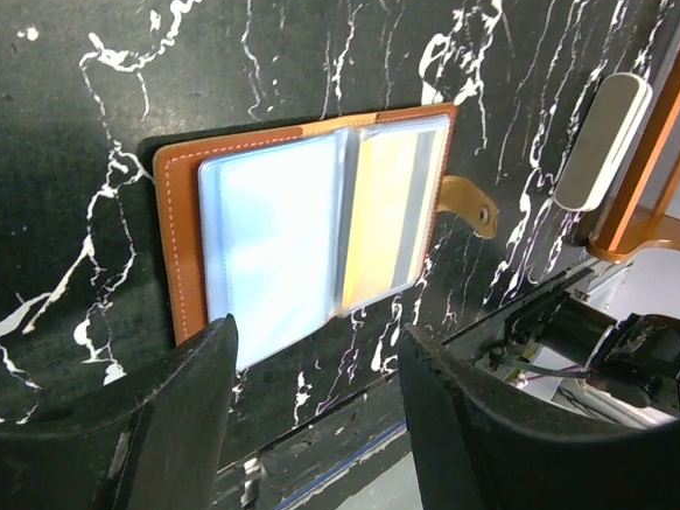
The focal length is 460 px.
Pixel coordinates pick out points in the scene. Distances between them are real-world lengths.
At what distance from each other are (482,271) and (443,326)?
0.170ft

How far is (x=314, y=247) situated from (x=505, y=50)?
0.16 meters

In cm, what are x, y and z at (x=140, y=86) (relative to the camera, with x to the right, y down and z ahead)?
(-5.8, -4.9, 13.2)

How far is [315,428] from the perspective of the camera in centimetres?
29.0

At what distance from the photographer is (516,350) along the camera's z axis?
477mm

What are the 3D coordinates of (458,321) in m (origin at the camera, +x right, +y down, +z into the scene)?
(0.095, 0.053, 0.369)

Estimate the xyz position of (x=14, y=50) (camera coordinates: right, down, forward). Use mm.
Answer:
(-80, -50, 109)

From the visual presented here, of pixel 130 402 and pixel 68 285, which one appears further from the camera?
pixel 68 285

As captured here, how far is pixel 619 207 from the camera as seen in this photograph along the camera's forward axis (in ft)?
1.56

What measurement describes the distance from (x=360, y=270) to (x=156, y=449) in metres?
0.16

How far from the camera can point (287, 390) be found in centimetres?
24.8

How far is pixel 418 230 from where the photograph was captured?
9.62 inches

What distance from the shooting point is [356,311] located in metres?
0.26

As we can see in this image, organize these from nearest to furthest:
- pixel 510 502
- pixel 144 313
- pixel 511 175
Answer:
pixel 510 502 → pixel 144 313 → pixel 511 175

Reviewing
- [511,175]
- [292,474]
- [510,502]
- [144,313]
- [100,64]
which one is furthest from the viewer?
[511,175]

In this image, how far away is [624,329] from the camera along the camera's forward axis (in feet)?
1.54

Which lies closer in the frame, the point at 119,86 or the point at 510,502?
the point at 510,502

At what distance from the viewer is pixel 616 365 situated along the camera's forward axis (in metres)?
0.44

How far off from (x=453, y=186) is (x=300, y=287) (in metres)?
0.11

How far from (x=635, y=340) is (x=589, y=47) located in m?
0.28

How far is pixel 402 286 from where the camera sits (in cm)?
25.9

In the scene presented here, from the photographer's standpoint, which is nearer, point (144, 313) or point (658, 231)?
point (144, 313)

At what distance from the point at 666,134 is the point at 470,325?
0.853ft
